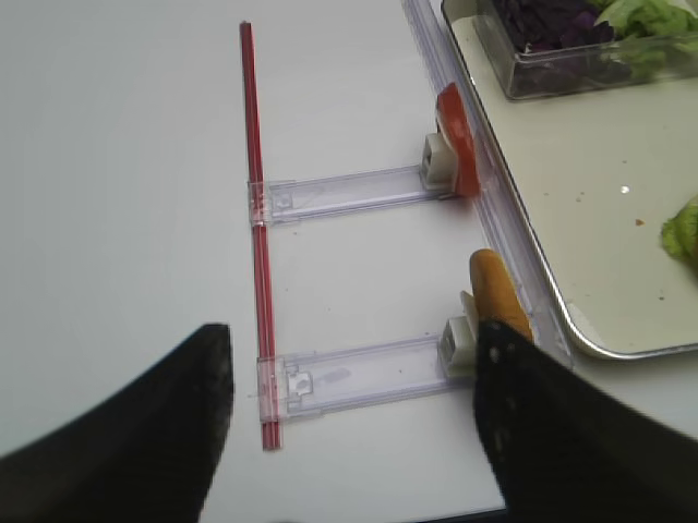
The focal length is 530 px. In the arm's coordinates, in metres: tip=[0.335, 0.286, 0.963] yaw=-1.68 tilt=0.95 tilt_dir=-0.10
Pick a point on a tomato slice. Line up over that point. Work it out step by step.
Tomato slice: at (449, 106)
Spot straight below the gripper: (354, 493)
Error right in the picture ≈ 0.069 m
Error up in the picture ≈ 0.234 m
Picture right, in the arm's axes = (cos(yaw), sin(yaw)) = (cos(-1.68), sin(-1.68)) = (-0.109, -0.994)
Picture up, in the arm's axes = (-sin(yaw), cos(yaw)) = (0.994, -0.109)
Move = error right × picture right + error up × picture up = 0.069 × (-0.109, -0.994) + 0.234 × (0.994, -0.109) = (0.225, -0.094) m
Target = tip + move = (0.335, 0.286) + (0.225, -0.094) = (0.560, 0.192) m
Length of the move = √(0.225² + (-0.094)²) = 0.244 m
Lined up to begin with (within 0.02 m)? 0.244 ≥ 0.02, so no
